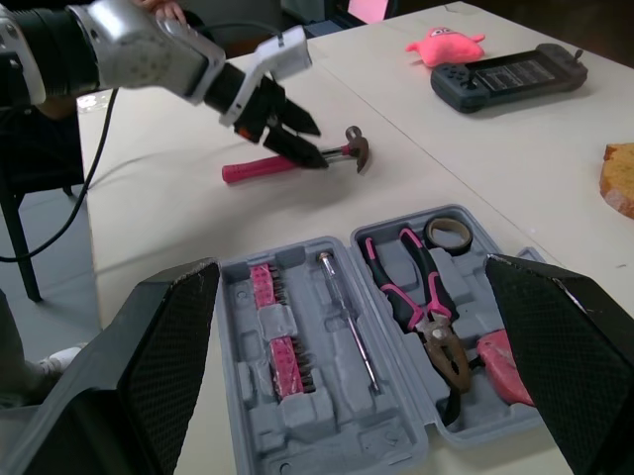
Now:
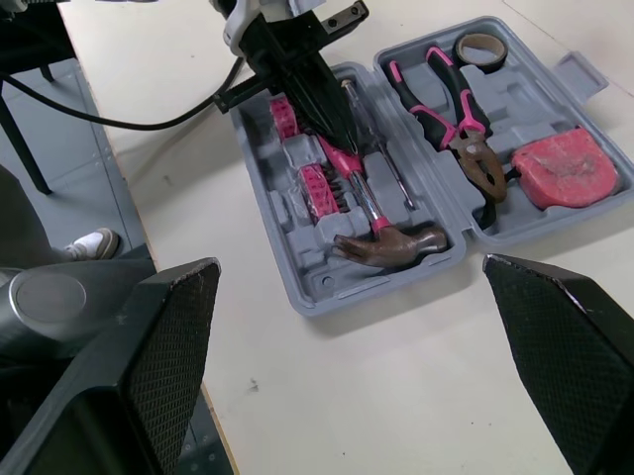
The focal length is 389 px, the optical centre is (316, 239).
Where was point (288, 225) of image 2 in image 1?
[252, 401]
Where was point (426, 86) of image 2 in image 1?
[397, 264]
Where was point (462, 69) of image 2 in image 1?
[430, 251]
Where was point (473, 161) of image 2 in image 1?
[438, 347]
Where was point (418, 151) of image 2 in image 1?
[386, 332]
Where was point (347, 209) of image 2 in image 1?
[312, 388]
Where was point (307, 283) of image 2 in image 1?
[263, 470]
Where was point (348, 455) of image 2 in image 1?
out of view
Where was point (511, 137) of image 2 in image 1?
[475, 323]
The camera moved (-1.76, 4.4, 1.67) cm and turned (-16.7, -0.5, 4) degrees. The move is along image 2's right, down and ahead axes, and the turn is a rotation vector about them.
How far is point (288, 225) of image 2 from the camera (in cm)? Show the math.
Same point in image 1: (252, 401)
Lens distortion: small
Without the rotation = (252, 401) rotated by (16.7, 0.5, -4) degrees = (267, 283)
Disparity in y = 283 - 225 = 58 px
Pixels from centre = 283 - 239 = 44 px
Depth = (focal length * move down - pixels from centre * move ahead) / disparity = (389 * 4.4 - 44 * 1.67) / 58 = (1711.6 - 73.48) / 58 = 1638.12 / 58 = 28.2 cm
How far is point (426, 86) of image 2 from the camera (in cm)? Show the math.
Same point in image 1: (397, 264)
Lens distortion: small
Without the rotation = (397, 264) rotated by (16.7, 0.5, -4) degrees = (400, 143)
Disparity in y = 143 - 86 = 57 px
Pixels from centre = 143 - 239 = -96 px
Depth = (focal length * move down - pixels from centre * move ahead) / disparity = (389 * 4.4 - (-96) * 1.67) / 57 = (1711.6 - (-160.32)) / 57 = 1871.92 / 57 = 32.8 cm
